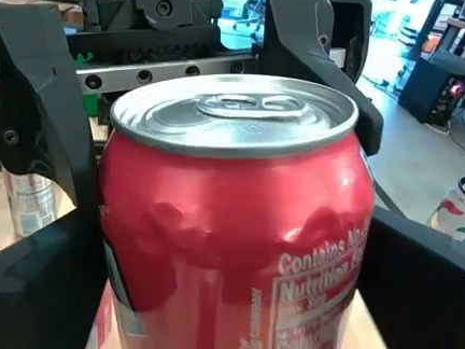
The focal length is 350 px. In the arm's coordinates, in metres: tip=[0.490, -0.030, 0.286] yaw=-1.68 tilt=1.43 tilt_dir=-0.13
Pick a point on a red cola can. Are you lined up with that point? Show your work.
Red cola can: pixel (238, 182)
Where the gripper would land, going straight down: (234, 211)
Error right in the image ≈ -0.008 m
Error up in the image ≈ -0.032 m, ignoring height (the point only appears above the landing spot because of the viewpoint)
Image right, in the arm's axes = (cos(yaw), sin(yaw)) = (cos(-1.68), sin(-1.68)) = (-0.109, -0.994)
Image up, in the arm's axes = (-sin(yaw), cos(yaw)) = (0.994, -0.109)
Move = error right × image right + error up × image up = -0.008 × (-0.109, -0.994) + (-0.032) × (0.994, -0.109) = (-0.031, 0.011) m
Target = tip + move = (0.490, -0.030) + (-0.031, 0.011) = (0.459, -0.019) m
Distance to move = √((-0.031)² + 0.011²) = 0.033 m
Lined up (within 0.02 m)? 0.033 ≥ 0.02, so no
